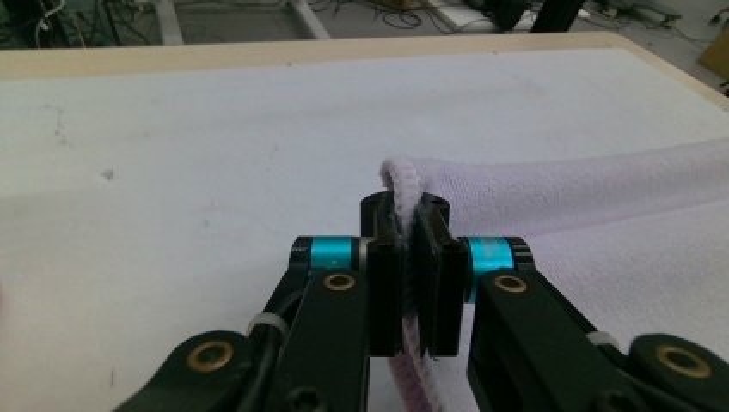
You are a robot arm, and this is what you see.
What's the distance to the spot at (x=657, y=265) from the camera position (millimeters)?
203 mm

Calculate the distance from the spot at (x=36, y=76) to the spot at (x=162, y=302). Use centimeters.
18.4 cm

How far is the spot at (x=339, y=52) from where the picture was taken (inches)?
12.4 in

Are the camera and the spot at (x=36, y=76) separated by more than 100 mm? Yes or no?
yes

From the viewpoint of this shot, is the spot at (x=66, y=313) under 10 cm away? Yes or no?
no

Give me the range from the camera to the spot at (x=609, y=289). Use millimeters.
188 mm

